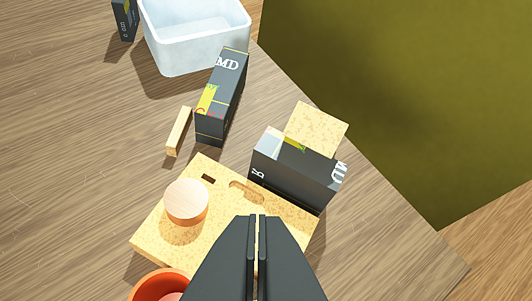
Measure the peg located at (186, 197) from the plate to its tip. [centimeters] 2
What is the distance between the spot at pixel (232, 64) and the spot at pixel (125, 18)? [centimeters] 16
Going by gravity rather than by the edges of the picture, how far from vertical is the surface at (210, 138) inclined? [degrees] 0
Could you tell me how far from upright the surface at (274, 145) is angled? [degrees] 90
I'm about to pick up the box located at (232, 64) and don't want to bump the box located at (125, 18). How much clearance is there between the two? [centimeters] 13
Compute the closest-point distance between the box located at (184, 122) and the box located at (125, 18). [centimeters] 14
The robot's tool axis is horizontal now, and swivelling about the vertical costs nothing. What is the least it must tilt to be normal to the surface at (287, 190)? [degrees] 0
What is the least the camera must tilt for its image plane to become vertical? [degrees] 58
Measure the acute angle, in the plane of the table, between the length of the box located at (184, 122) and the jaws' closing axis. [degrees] 79
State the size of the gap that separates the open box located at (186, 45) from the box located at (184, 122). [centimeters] 6
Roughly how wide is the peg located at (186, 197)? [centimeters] 4
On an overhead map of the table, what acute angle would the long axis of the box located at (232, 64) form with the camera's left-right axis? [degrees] 77
